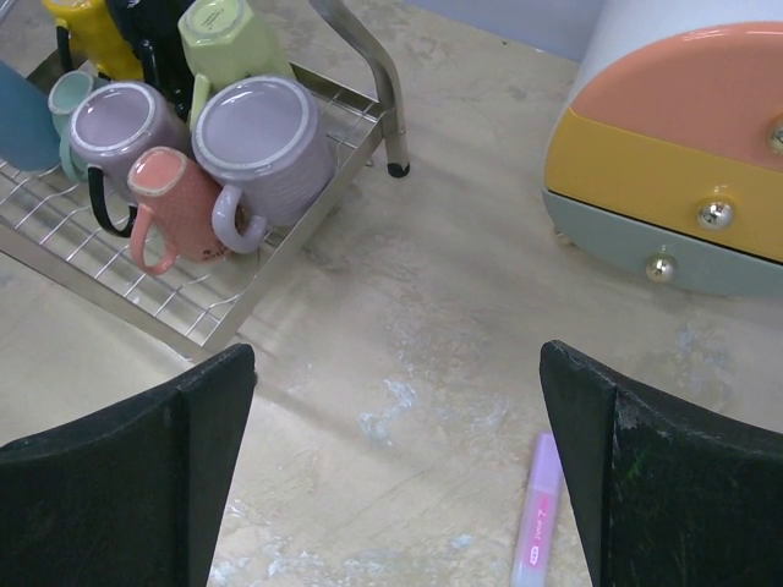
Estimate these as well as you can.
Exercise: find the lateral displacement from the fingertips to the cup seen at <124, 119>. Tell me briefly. Close to 223 mm to the left.
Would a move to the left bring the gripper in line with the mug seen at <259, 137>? yes
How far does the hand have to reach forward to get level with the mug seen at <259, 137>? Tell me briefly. Approximately 244 mm.
